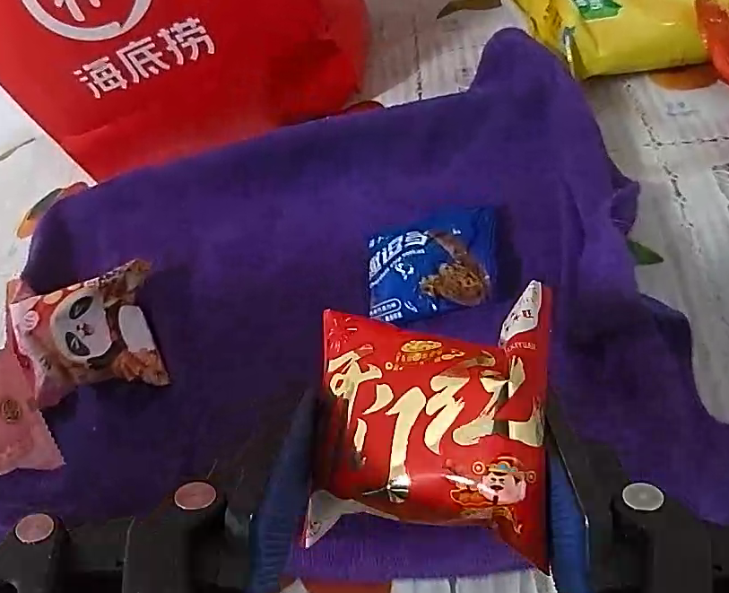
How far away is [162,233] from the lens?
1.015 ft

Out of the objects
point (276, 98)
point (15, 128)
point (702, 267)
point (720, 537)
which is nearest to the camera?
point (720, 537)

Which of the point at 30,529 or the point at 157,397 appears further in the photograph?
the point at 157,397

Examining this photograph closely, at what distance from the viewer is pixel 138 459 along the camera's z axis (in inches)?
9.60

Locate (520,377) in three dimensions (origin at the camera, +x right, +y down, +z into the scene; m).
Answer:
(0.027, 0.014, 0.094)

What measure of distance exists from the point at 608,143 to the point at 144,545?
0.268 metres

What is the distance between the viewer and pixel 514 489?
3.37 inches

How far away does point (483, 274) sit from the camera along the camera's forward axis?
0.745ft

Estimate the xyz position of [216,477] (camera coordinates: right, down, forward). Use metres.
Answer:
(-0.025, 0.030, 0.086)

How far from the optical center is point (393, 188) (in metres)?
0.274

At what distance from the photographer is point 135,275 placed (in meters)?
0.278

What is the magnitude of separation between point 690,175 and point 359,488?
0.227m

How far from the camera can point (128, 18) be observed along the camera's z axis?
0.828 ft

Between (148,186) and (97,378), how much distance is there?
0.119 metres

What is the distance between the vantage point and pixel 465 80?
31.6cm

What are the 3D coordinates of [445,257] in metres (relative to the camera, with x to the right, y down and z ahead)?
(0.034, -0.017, 0.232)

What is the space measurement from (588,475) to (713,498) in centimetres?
9.1

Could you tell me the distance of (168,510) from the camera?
0.076 m

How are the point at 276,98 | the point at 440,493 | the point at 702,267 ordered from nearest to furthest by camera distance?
the point at 440,493 → the point at 702,267 → the point at 276,98

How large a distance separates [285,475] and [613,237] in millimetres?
142

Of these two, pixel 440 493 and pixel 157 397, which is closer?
pixel 440 493

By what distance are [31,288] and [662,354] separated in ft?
1.086

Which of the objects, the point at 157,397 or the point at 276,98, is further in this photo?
the point at 276,98
